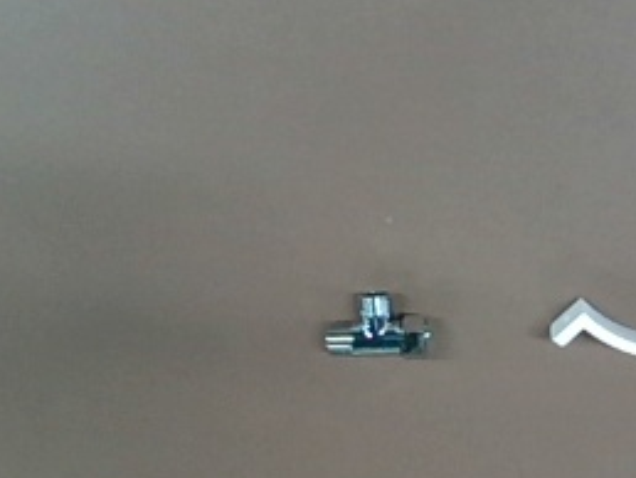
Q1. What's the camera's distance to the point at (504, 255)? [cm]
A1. 54.8 cm

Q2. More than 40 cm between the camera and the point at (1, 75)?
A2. yes

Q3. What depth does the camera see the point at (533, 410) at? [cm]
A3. 56.1 cm

